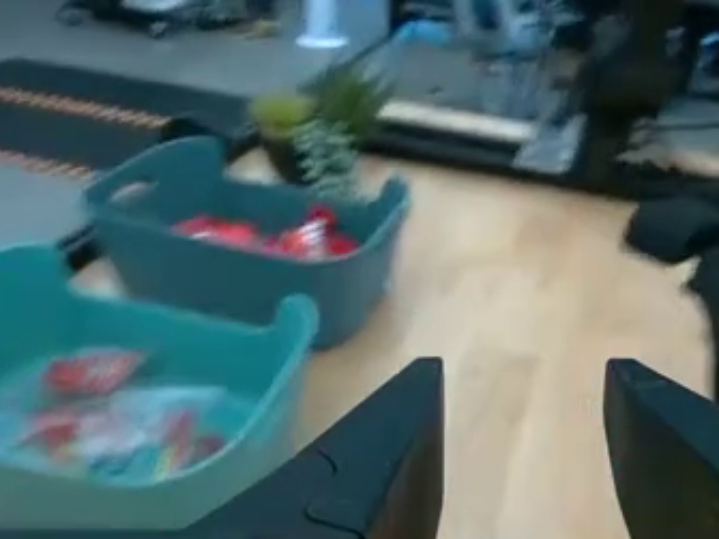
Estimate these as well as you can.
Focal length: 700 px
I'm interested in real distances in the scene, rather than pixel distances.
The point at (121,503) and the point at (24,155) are 283.4 centimeters apart.
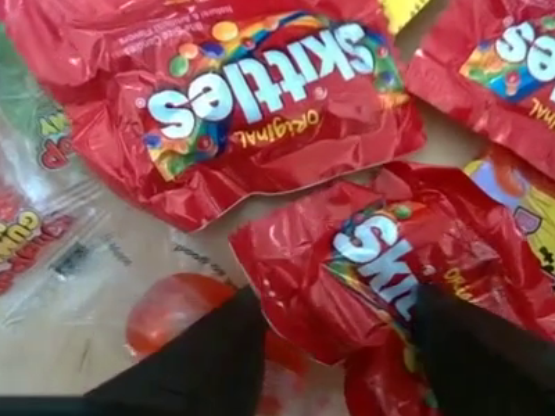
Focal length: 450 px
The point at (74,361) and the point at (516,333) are 9.6 centimeters apart.
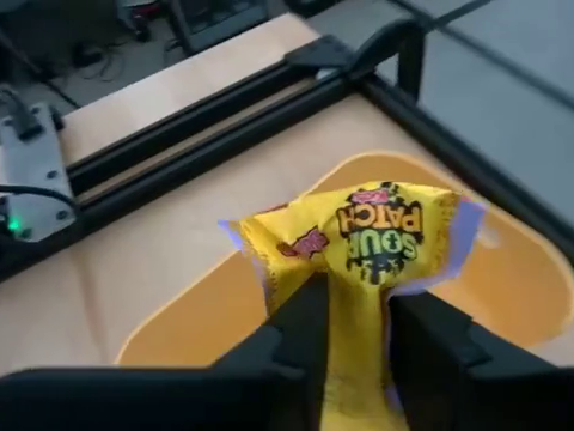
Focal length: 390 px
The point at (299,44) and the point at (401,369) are 44.4 centimeters apart.
